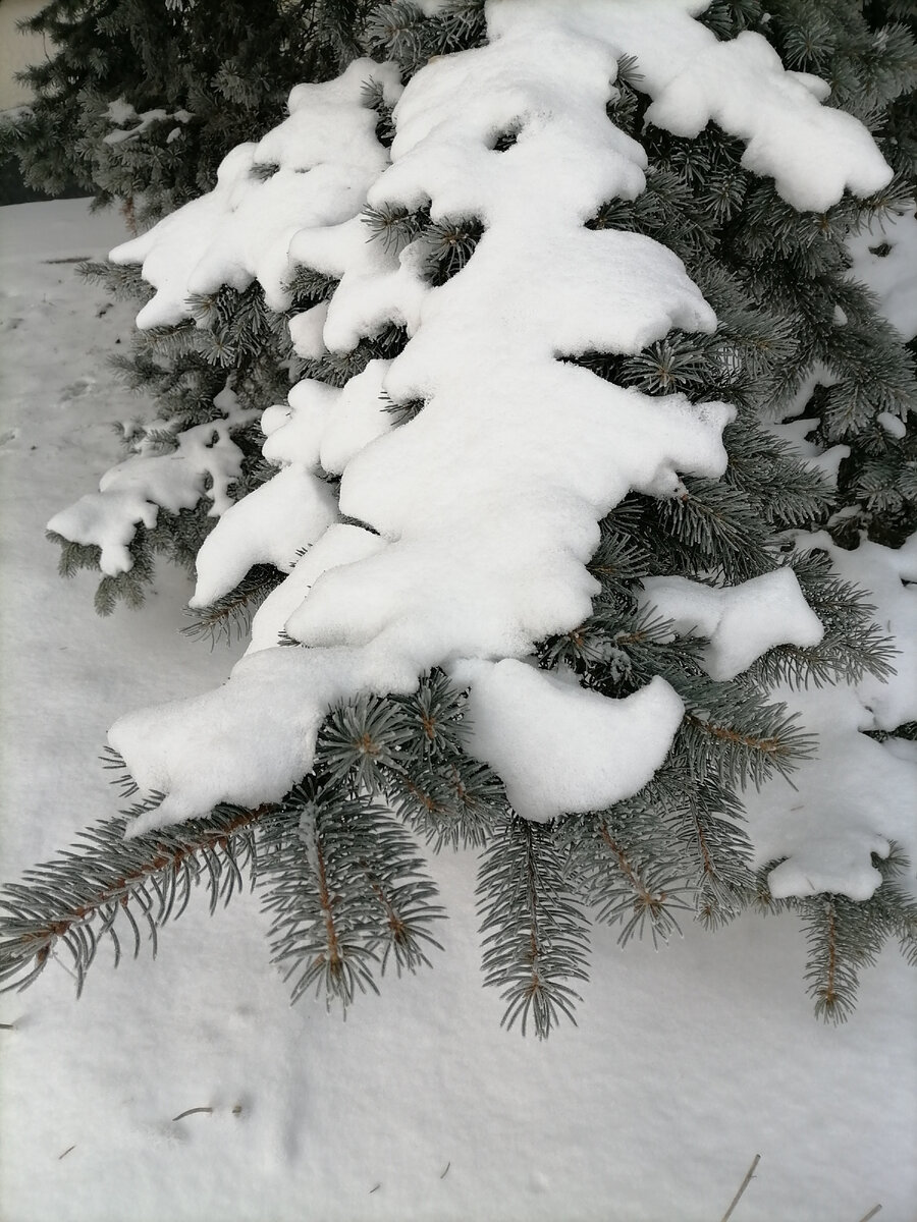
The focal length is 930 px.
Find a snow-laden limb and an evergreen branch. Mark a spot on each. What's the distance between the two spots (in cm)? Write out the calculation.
Snow-laden limb: at (267, 204), depth ~ 93.1 cm
Evergreen branch: at (342, 892), depth ~ 48.0 cm
Difference across the image ~ 57.0 cm
Depth difference = 93.1 - 48.0 = 45.1 cm
Straight-line distance = sqrt(difference across the image**2 + depth difference**2) = sqrt(57.0**2 + 45.1**2) = 72.7 cm
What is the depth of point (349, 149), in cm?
94.1
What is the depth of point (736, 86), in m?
0.806
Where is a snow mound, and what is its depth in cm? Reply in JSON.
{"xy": [564, 735], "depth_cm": 54.1}
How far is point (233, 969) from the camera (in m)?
1.018
